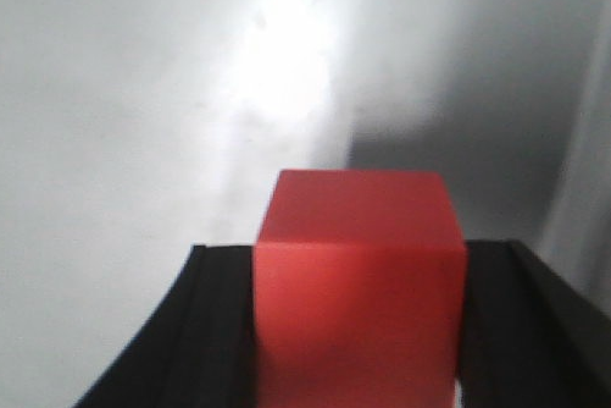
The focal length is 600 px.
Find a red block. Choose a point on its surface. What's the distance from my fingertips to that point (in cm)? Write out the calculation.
Where the fingertips would meet: at (357, 270), depth ~ 12.0 cm
Red block: at (360, 257), depth ~ 10.0 cm
Forward = object depth - fingertip depth = 10.0 - 12.0 = -2.0 cm
Right of the fingertips ~ 0.0 cm
Down from the fingertips ~ -0.7 cm
Straight-line distance = sqrt(forward**2 + right**2 + down**2) = sqrt((-2.0)**2 + 0.0**2 + (-0.7)**2) = 2.1 cm
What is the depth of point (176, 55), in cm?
19.9
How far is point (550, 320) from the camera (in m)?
0.088
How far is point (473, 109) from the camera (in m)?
0.193
